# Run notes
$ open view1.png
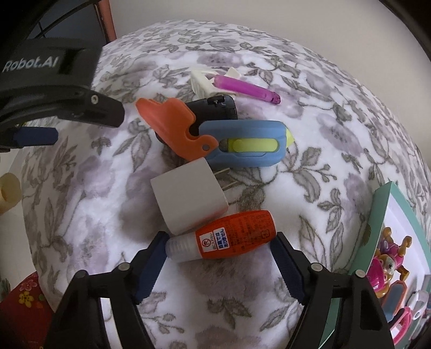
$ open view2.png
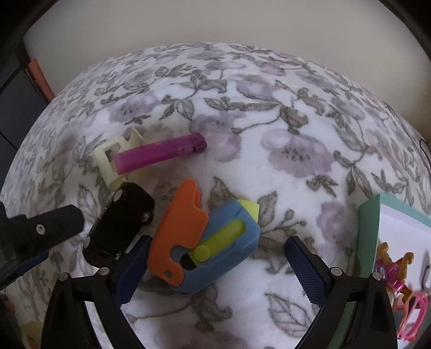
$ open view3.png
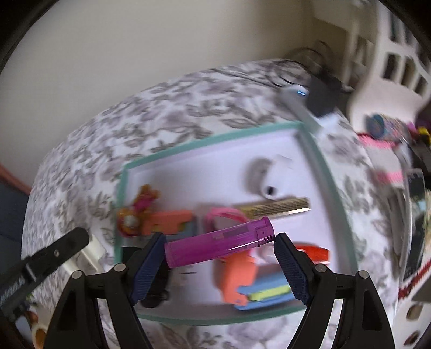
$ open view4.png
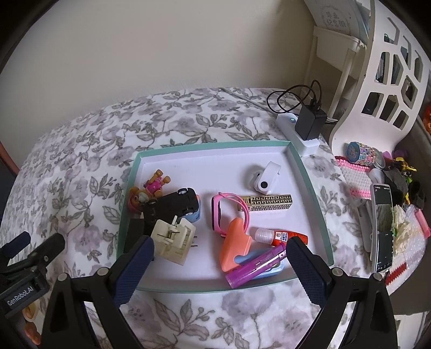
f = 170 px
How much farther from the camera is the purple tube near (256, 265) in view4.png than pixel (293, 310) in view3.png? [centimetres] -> 5.2
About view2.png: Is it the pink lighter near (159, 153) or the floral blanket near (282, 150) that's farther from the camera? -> floral blanket
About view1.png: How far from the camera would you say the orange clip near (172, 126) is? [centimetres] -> 11.1
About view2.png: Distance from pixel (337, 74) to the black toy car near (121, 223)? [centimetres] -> 44.3
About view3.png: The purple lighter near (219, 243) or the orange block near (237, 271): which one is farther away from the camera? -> orange block
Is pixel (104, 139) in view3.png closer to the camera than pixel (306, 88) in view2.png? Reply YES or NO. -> NO.
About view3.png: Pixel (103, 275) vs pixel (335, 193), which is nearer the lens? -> pixel (103, 275)
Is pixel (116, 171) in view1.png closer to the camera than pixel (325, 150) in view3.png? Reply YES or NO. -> YES.
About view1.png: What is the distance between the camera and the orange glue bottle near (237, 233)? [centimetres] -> 10.2
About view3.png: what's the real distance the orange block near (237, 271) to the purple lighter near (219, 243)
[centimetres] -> 5.8
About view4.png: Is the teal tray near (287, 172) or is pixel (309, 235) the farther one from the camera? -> teal tray near (287, 172)
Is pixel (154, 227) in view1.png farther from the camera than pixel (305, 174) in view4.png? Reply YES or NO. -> NO.
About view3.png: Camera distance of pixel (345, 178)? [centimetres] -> 19.0
